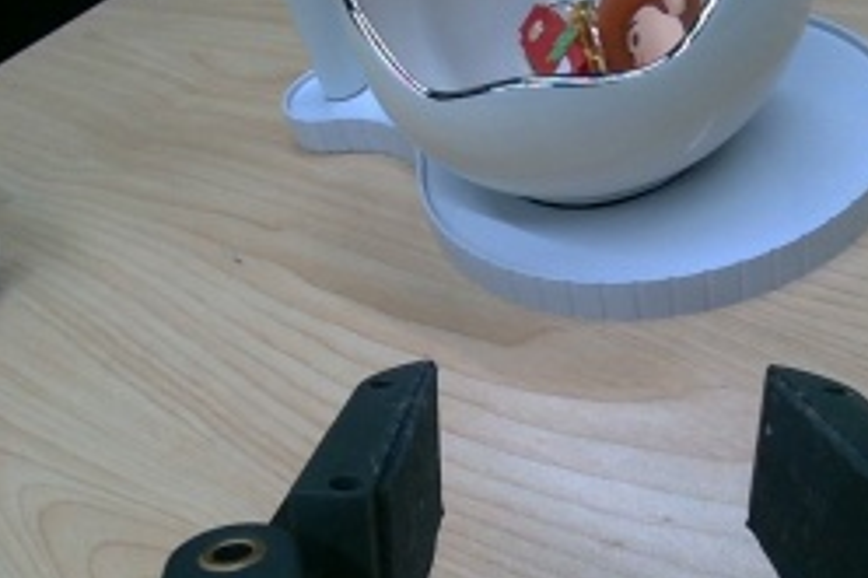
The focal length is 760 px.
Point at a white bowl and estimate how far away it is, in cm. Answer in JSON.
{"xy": [551, 138], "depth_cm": 19.8}
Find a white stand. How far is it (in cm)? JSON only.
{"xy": [677, 250], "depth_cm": 22.4}
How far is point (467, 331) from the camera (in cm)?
24.2
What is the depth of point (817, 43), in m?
0.278
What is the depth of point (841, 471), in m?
0.083
